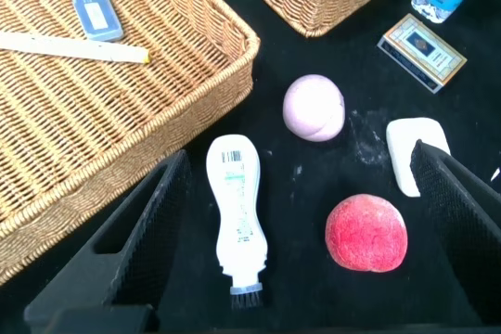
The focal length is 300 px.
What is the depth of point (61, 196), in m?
0.21
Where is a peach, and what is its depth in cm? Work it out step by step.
Location: (366, 233)
Edges: (325, 233), (406, 233)
Size in pixels = 406 - 325 = 81 px
True size ≈ 6.6 cm
Depth = focal length · true size / size in pixels = 300 · 6.6 / 81 = 24.4 cm
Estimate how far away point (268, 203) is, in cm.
29.6
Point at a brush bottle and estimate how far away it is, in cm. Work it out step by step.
Location: (237, 213)
Edges: (229, 134), (248, 306)
Size in pixels = √((248 - 229)² + (306 - 134)²) = 173 px
True size ≈ 14.7 cm
Depth = focal length · true size / size in pixels = 300 · 14.7 / 173 = 25.5 cm
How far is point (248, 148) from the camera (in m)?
0.28
